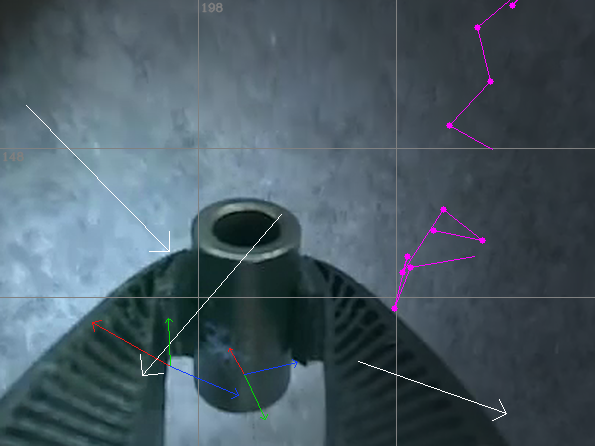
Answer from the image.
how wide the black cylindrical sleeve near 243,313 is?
1.6cm
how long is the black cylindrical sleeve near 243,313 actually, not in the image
3.8cm
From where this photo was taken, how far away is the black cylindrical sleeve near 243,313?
10.9cm
